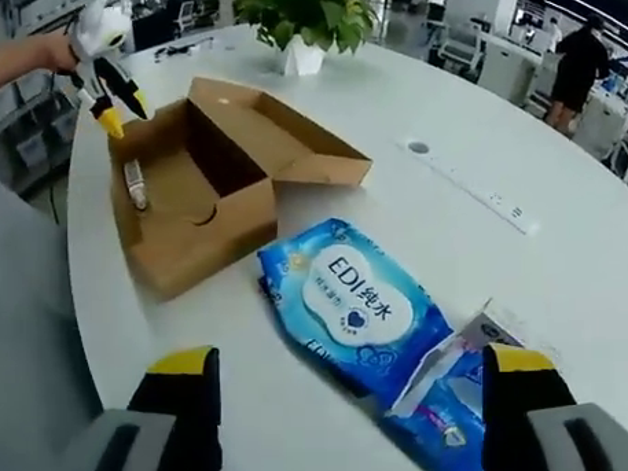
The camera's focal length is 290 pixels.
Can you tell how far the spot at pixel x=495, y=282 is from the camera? Measured from the camera, the spot at pixel x=495, y=282 is 30.0 centimetres away.
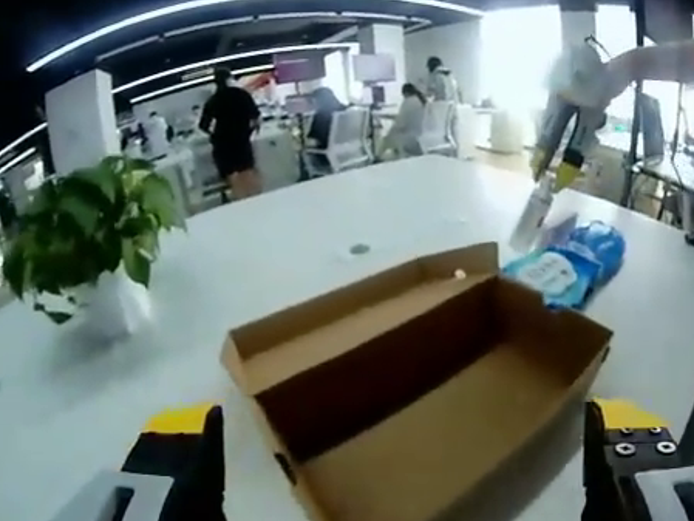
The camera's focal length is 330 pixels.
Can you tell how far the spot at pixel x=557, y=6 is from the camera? Measured from the camera, the spot at pixel x=557, y=6 is 305.8 centimetres away.
